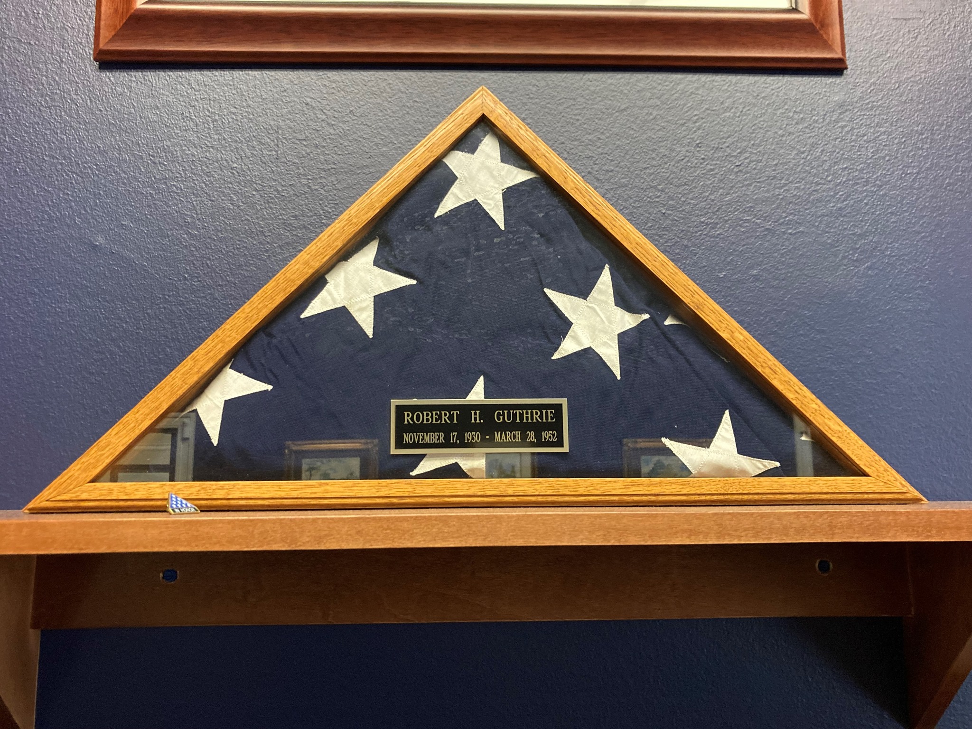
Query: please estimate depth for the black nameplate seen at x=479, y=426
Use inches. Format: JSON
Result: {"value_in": 32.7}
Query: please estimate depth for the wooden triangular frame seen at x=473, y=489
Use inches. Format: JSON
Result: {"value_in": 31.9}
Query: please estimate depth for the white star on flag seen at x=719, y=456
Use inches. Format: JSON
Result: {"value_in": 32.6}
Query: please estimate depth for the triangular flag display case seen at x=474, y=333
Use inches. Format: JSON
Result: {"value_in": 33.4}
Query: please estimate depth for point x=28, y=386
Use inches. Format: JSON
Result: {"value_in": 38.5}
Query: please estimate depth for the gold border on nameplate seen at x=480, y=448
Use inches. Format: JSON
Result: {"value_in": 32.5}
